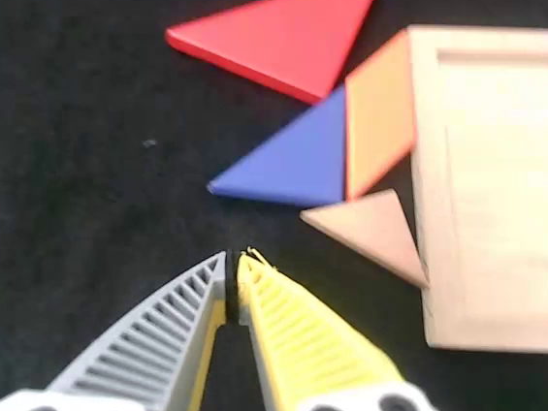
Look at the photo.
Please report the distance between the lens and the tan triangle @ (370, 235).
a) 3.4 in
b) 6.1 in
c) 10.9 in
b

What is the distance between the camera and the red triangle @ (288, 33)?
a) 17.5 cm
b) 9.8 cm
a

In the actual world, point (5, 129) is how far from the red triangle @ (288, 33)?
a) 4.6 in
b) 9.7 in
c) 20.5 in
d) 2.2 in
a

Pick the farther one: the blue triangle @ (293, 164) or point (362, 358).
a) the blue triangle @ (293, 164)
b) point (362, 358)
a

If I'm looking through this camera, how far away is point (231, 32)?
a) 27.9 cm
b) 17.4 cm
b

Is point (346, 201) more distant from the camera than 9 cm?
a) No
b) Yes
b

